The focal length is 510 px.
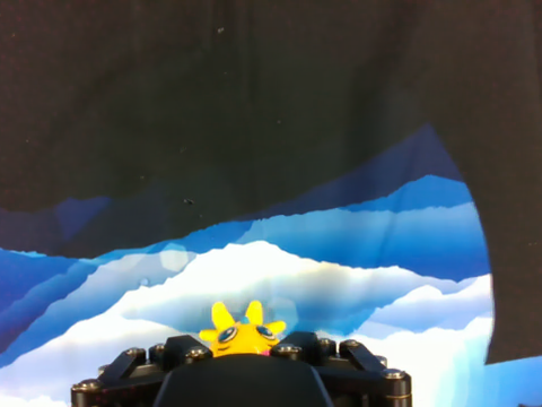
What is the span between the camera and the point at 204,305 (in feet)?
1.114

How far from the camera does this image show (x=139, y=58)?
33.9 cm

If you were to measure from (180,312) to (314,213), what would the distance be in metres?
0.113

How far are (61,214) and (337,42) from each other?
21.9 centimetres

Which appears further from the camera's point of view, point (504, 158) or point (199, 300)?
point (504, 158)

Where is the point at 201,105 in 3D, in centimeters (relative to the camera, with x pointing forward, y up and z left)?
(34.3, 6.6, 4.7)

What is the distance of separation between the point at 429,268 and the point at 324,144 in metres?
0.113

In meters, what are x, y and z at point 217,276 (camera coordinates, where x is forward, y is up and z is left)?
(0.341, -0.049, 0.036)

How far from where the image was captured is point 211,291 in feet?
1.116

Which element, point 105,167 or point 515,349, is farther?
point 515,349

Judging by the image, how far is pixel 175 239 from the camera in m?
0.338

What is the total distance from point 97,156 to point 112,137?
0.053 ft

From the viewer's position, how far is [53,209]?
330mm

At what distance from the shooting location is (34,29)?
33.2cm

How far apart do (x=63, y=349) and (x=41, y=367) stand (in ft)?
0.060

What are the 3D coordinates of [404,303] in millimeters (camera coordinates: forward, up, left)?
(358, -69, -92)

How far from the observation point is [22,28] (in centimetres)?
33.1

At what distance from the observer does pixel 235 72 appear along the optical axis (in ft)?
1.136

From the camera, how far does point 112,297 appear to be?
332 mm

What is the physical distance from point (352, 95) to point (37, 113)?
0.212 meters
